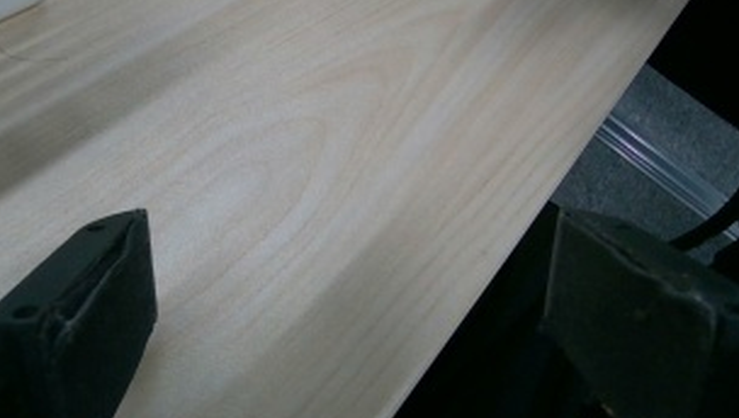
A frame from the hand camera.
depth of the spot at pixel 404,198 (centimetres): 14.5
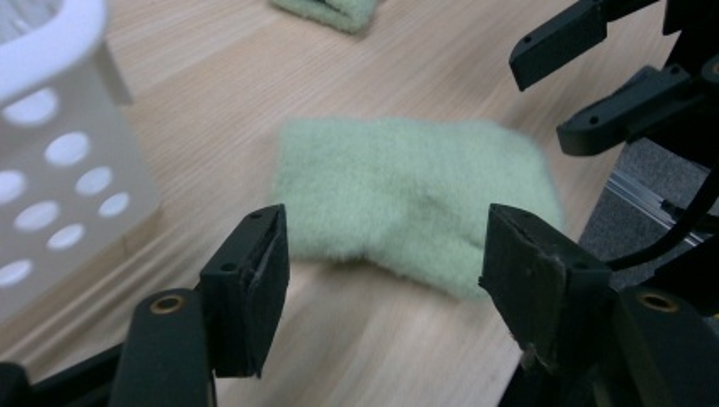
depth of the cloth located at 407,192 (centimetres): 12.5
